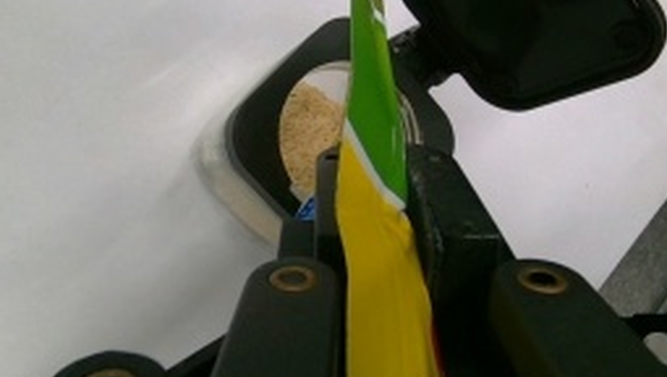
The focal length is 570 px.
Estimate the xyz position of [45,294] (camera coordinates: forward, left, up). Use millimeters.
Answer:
(240, 123, -45)

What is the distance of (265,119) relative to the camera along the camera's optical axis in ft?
0.641

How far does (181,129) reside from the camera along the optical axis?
0.265 metres

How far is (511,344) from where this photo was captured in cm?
6.9

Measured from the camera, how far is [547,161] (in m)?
0.352

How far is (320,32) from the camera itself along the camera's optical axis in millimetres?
206

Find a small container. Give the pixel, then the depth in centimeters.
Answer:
(304, 124), 21.5 centimeters

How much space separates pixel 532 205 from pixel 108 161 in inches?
9.53

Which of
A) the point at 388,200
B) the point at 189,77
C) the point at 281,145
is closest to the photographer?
the point at 388,200

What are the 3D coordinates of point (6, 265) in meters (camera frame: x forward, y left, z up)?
(0.234, 0.137, -0.032)

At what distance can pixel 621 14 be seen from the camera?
0.545 feet

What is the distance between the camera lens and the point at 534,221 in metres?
0.347

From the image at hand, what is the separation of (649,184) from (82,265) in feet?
1.168

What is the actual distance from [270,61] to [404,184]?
0.200 metres

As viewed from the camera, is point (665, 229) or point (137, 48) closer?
point (137, 48)

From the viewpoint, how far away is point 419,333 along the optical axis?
0.253 ft

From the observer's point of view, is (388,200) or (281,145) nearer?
(388,200)

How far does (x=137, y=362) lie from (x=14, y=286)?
205 mm
